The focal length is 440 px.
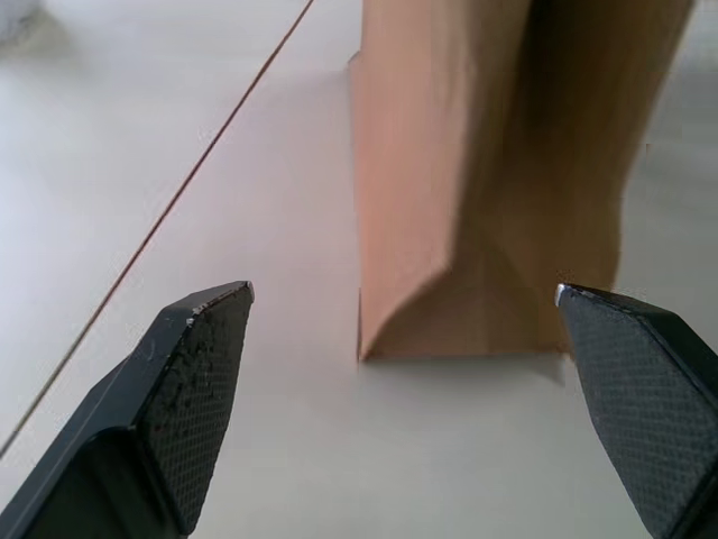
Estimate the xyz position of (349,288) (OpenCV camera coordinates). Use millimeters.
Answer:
(-4, 8, 196)

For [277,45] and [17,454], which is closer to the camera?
[17,454]

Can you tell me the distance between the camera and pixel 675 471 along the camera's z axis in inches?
2.48

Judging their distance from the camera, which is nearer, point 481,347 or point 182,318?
point 182,318

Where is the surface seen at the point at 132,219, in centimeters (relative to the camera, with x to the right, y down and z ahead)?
(-11.3, -2.5, 22.0)

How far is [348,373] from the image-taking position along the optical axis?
17.1cm

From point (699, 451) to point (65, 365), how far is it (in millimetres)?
203

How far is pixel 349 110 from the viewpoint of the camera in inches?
10.67

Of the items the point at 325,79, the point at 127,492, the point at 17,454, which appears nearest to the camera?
the point at 127,492

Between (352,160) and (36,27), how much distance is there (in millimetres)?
249

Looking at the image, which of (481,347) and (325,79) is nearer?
(481,347)

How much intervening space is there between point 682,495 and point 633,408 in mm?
14

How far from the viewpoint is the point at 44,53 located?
0.288 m

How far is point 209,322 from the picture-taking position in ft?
0.249

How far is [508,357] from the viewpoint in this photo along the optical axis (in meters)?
0.176

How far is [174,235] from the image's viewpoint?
217 mm

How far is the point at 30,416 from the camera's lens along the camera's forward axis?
0.165 m

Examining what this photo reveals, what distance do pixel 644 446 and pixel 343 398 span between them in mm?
110

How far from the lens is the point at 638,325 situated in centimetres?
7.2

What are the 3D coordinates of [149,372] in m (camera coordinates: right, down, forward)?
(-0.029, 0.014, 0.062)

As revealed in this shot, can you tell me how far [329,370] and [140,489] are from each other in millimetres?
114

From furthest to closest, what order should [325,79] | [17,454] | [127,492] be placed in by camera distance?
1. [325,79]
2. [17,454]
3. [127,492]
